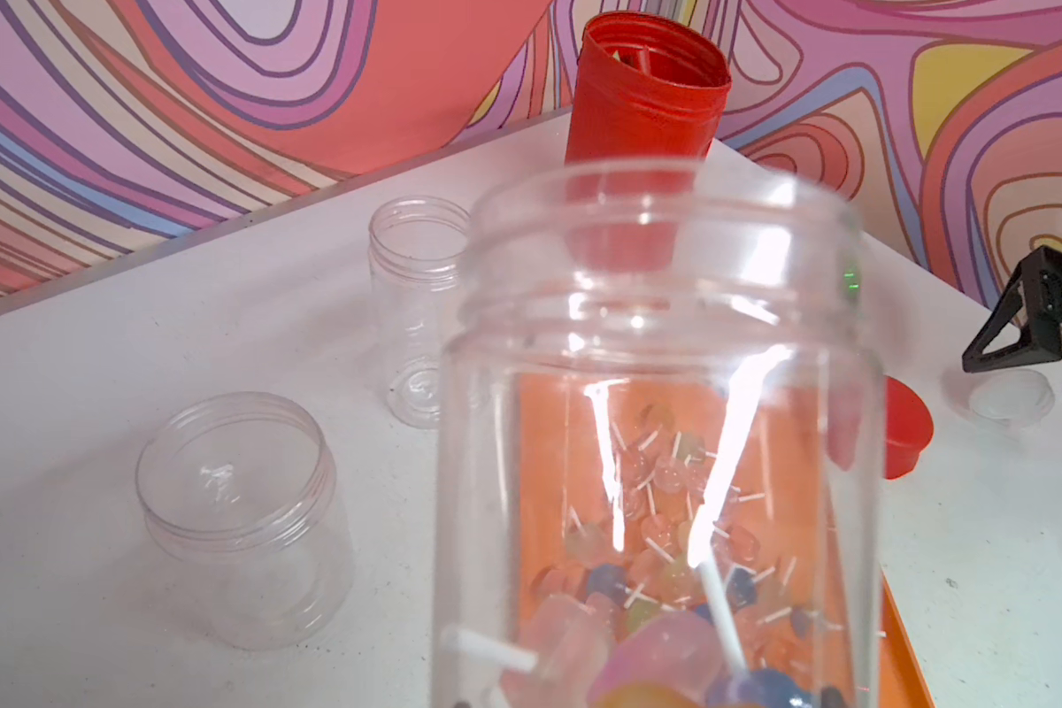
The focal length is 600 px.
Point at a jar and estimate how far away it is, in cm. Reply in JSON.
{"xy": [417, 233], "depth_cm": 29.6}
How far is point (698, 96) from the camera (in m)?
0.39
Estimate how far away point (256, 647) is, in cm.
27.2
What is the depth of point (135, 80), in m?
0.38
